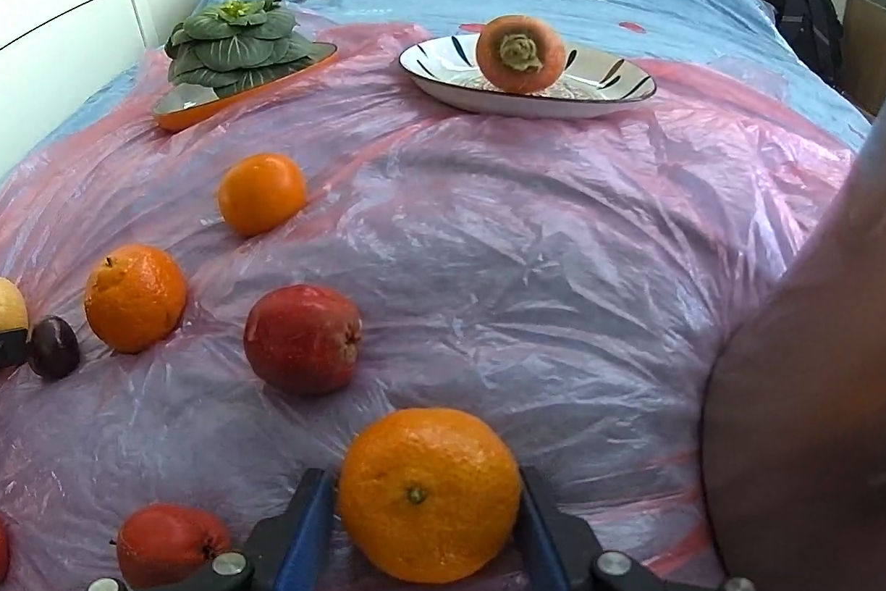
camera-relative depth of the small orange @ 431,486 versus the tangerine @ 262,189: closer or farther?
Closer.
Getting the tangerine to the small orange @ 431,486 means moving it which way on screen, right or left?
Right.
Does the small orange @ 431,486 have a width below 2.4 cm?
No.
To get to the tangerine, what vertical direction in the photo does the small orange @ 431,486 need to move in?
Up.
